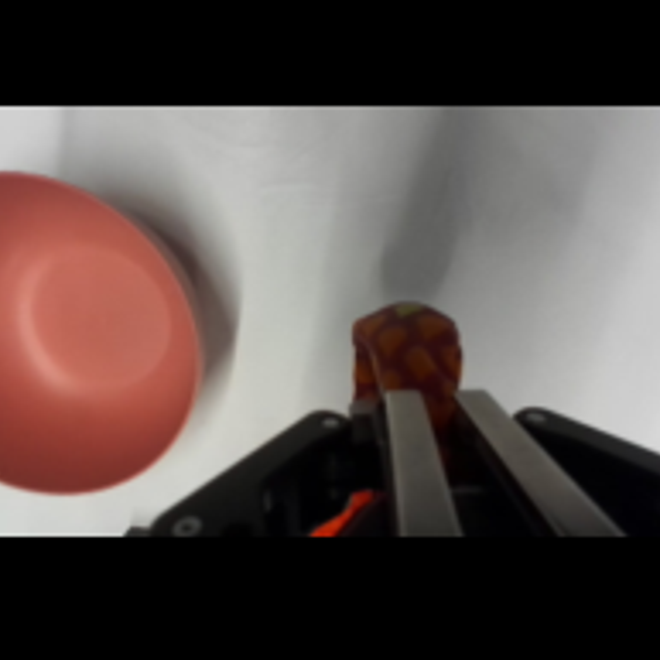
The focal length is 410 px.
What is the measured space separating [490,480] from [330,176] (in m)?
0.193

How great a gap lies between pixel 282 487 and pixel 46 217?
228 mm

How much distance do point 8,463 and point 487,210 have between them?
313 millimetres

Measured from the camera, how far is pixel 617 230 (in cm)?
24.0

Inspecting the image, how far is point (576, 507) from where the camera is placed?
0.073 metres

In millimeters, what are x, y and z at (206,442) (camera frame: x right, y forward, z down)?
(-84, 281, 77)

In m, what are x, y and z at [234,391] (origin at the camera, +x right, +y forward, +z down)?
(-0.063, 0.271, 0.041)

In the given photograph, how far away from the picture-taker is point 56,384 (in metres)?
0.269

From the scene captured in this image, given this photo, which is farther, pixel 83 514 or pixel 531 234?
pixel 83 514

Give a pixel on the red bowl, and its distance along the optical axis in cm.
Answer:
[59,333], 26.4 cm

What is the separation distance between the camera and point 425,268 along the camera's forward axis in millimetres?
249

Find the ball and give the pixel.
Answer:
(405, 350)

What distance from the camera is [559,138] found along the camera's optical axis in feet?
0.753

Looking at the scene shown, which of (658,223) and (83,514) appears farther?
(83,514)

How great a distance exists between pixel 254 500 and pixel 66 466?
21.9 cm

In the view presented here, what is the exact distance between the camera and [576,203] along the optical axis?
0.779 feet

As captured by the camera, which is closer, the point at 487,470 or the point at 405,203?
the point at 487,470

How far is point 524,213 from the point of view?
0.240 m

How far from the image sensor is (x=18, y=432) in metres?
0.249
